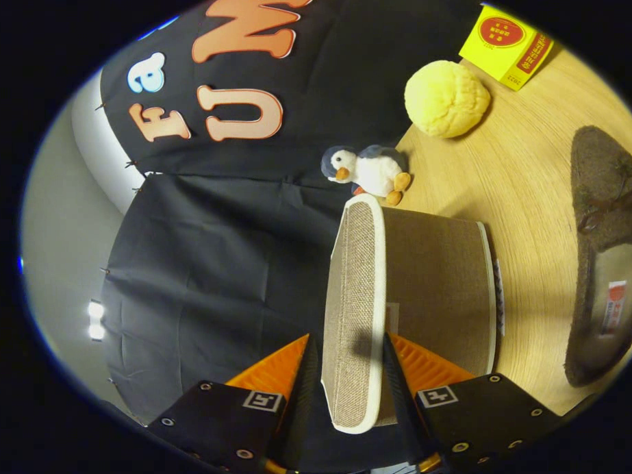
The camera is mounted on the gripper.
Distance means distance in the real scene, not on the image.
Distance of the spot at pixel <286, 104> relative to the spot at pixel <231, 170>?
Answer:
Just about 57.5 centimetres.
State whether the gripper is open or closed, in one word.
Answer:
Open
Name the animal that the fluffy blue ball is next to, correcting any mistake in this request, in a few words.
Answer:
The ball is yellow; a penguin.
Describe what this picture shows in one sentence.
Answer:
A gripper with orange-edged fingers is positioned around the edge of a tan fabric box on a wooden surface, with a penguin plush, a fluffy yellow ball, a yellow box and a brown shoe nearby, and a black cloth with letters behind.
Give me the direct distance from the spot at pixel <231, 124> to the storage box at <443, 290>.
Answer:
About 87.4 centimetres, straight-line.
